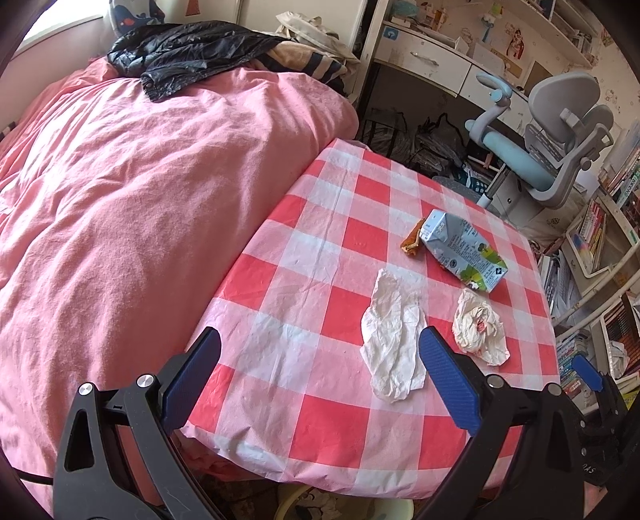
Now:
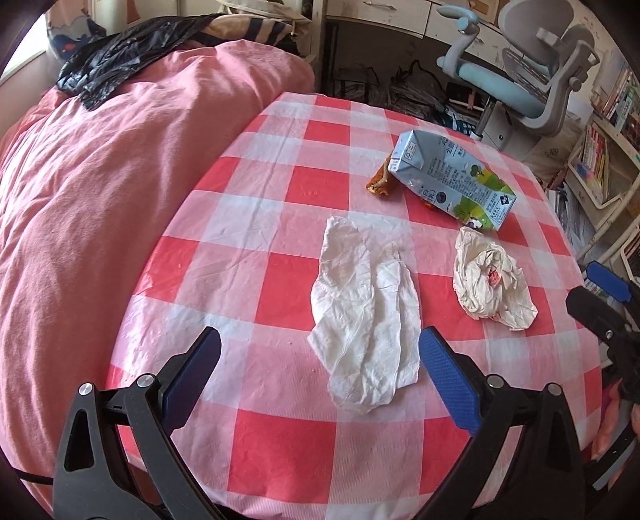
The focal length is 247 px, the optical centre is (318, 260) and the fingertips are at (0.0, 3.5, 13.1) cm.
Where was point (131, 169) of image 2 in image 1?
[215, 185]
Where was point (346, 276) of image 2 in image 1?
[386, 311]
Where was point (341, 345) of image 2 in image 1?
[380, 356]
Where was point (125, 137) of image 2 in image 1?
[209, 152]
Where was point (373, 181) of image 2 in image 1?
[406, 242]
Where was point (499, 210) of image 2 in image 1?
[493, 278]
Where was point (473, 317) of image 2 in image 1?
[463, 350]
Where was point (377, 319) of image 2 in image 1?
[401, 343]
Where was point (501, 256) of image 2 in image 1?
[488, 312]
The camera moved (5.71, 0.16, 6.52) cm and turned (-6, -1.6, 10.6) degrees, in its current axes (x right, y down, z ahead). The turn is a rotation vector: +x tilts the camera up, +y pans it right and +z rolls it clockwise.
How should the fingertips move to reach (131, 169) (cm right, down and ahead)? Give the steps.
In image 1: (215, 185)
Lens distortion: too large to triangulate
Depth by eye ~ 17.0 cm
Right of the camera ~ -17.6 cm
Down from the camera ~ -8.6 cm
Offset = (right, down, depth) - fingertips = (-17.6, -8.6, 17.0) - (0.0, 3.5, 13.1) = (-17.6, -12.1, 3.9) cm
Would the fingertips close on that exact spot? no
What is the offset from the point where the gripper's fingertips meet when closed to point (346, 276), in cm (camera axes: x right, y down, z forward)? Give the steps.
In image 1: (386, 311)
Lens distortion: too large to triangulate
Depth by eye ~ 15.9 cm
Right of the camera = (x - centre x) * depth / focal length = (346 - 318) * 15.9 / 247 = 1.8 cm
Down from the camera = (y - centre y) * depth / focal length = (276 - 260) * 15.9 / 247 = 1.0 cm
Offset = (right, down, depth) - fingertips = (1.8, 1.0, 15.9) - (0.0, 3.5, 13.1) = (1.8, -2.5, 2.8) cm
Would the fingertips close on that exact spot? no
